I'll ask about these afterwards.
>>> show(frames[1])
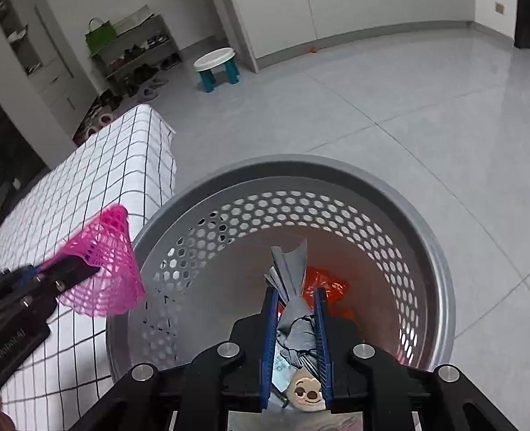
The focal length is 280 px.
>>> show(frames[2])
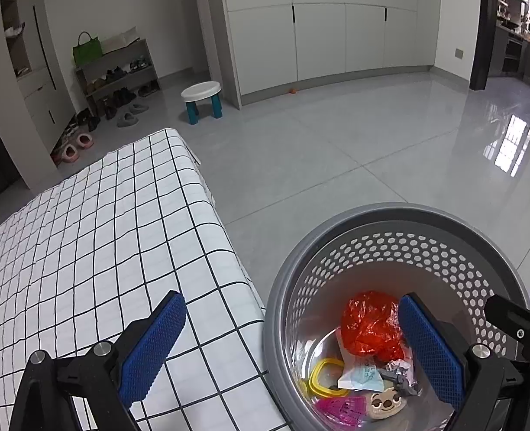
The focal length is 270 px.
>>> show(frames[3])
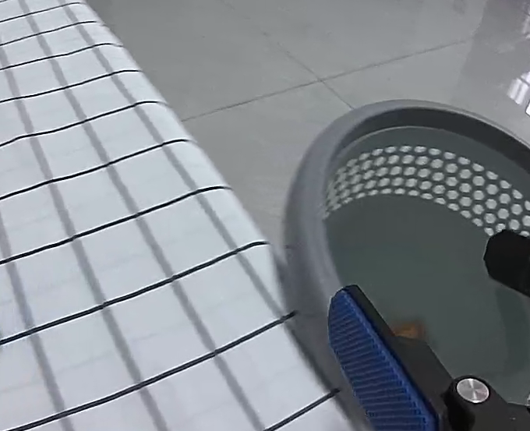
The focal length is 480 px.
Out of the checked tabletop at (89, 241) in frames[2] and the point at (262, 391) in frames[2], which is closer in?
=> I'd say the point at (262, 391) in frames[2].
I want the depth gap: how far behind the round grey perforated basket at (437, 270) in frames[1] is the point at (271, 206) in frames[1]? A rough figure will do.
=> Depth difference is 14 cm.
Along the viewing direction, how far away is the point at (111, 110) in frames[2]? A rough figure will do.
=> The depth is 214 cm.
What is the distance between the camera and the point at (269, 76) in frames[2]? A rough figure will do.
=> The camera is 155 cm from the point at (269, 76) in frames[2].
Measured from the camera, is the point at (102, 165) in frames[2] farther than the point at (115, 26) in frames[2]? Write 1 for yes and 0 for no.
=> 0
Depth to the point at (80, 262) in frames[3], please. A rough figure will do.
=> 24 cm from the camera.
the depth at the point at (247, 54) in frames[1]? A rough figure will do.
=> The camera is 154 cm from the point at (247, 54) in frames[1].
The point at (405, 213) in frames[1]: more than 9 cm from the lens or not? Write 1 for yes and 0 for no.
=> 1
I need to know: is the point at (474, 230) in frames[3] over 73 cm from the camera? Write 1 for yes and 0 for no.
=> 0
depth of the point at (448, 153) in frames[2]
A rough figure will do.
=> Its depth is about 106 cm.
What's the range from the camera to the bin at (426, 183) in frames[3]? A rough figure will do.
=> Maybe 40 cm.
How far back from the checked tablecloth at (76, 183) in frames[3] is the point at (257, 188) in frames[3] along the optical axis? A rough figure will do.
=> The point at (257, 188) in frames[3] sits 64 cm further back.
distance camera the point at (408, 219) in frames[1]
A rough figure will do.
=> 17 cm from the camera.
